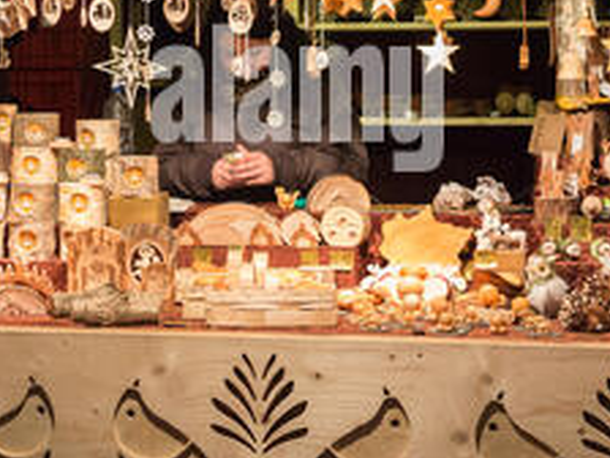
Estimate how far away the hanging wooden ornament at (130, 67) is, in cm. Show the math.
Edges: (101, 72), (149, 29)
Physical size: about 26.5 cm
Apparent size = sqrt((149 - 101)^2 + (72 - 29)^2) = 64 px
Focal length: about 1130 px
Distance = focal length * physical size / apparent size = 1130 * 26.5 / 64 = 467.9 cm
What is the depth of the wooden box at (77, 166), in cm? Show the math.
Edges: (57, 164), (106, 164)
Physical size: about 17.5 cm
Apparent size = 106 - 57 = 49 px
Distance = focal length * physical size / apparent size = 1130 * 17.5 / 49 = 403.6 cm
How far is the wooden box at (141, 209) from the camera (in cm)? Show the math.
Edges: (106, 212), (169, 209)
Physical size: about 22.3 cm
Apparent size = sqrt((169 - 106)^2 + (212 - 209)^2) = 63 px
Distance = focal length * physical size / apparent size = 1130 * 22.3 / 63 = 400.0 cm
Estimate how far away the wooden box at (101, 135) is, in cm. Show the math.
Edges: (74, 138), (121, 138)
Physical size: about 17.4 cm
Apparent size = 121 - 74 = 47 px
Distance = focal length * physical size / apparent size = 1130 * 17.4 / 47 = 418.3 cm
